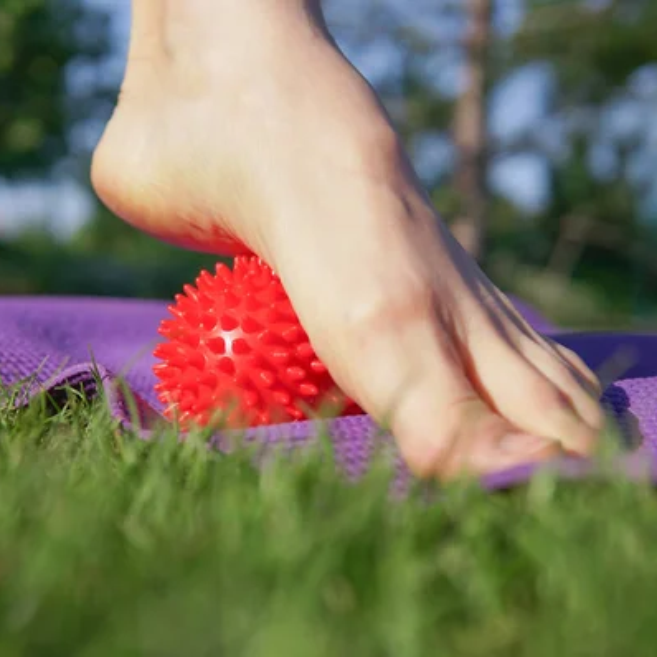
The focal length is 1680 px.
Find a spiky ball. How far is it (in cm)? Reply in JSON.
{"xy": [241, 354], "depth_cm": 64.2}
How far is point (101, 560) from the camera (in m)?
0.458
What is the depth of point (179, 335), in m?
0.671
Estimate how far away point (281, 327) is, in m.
0.644
